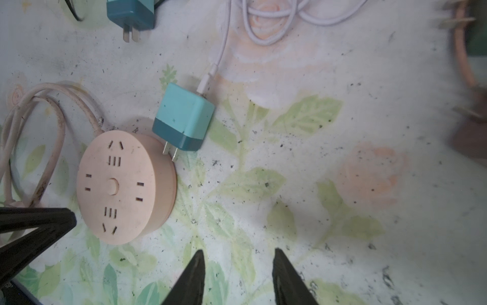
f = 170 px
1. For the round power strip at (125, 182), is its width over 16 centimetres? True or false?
False.
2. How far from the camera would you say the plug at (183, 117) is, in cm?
About 14.1 centimetres.
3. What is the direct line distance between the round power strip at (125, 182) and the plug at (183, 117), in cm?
About 7.9 centimetres.
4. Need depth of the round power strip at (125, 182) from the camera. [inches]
About 6.1 inches.
